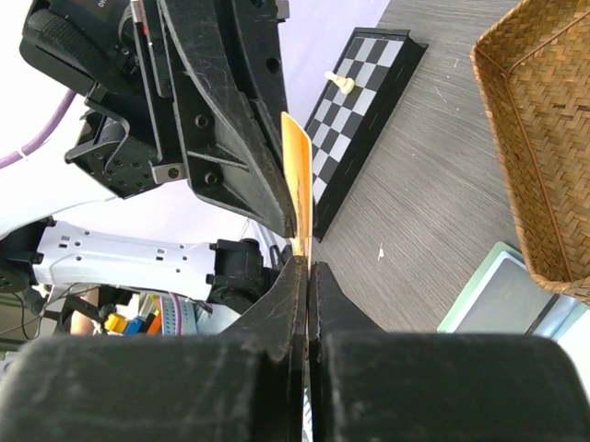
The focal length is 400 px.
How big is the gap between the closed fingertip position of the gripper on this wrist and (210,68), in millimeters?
99

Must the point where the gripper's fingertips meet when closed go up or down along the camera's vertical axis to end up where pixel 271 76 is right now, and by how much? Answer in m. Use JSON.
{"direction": "up", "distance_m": 0.085}

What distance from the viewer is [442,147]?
1.459ft

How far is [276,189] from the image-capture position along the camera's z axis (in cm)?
16.2

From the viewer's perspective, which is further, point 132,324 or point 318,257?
point 132,324

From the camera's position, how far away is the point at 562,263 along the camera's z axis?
290mm

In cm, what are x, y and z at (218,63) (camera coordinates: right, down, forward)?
(-3.4, -7.0, 18.0)

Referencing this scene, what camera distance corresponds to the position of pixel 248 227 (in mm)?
860

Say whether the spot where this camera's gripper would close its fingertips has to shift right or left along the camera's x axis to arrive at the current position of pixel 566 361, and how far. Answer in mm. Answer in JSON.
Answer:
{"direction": "right", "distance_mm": 17}

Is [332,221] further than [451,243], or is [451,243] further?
[332,221]

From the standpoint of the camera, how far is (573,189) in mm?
303

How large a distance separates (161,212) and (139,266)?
1.104 feet

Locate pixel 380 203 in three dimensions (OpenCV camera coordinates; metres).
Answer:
(0.111, -0.023, 0.510)

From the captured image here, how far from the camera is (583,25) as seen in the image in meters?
0.338

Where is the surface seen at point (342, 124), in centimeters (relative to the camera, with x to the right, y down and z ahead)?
(7.0, -14.0, 57.8)

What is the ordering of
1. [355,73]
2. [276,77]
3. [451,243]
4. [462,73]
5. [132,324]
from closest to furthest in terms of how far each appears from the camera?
[276,77], [451,243], [462,73], [355,73], [132,324]

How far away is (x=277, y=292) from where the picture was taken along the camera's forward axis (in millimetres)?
108

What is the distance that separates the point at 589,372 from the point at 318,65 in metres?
0.625

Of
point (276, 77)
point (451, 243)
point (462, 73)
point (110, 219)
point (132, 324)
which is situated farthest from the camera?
point (132, 324)

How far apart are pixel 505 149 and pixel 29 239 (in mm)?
486

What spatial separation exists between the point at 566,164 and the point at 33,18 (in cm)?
38.5

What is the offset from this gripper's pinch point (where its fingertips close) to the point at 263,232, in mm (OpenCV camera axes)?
(-66, 5, 635)

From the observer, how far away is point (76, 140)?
0.322 metres

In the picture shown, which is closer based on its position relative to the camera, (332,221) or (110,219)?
(332,221)

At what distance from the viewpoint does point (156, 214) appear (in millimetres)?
799

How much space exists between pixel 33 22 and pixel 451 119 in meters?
0.391

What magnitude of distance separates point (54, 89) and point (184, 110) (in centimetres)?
55.5
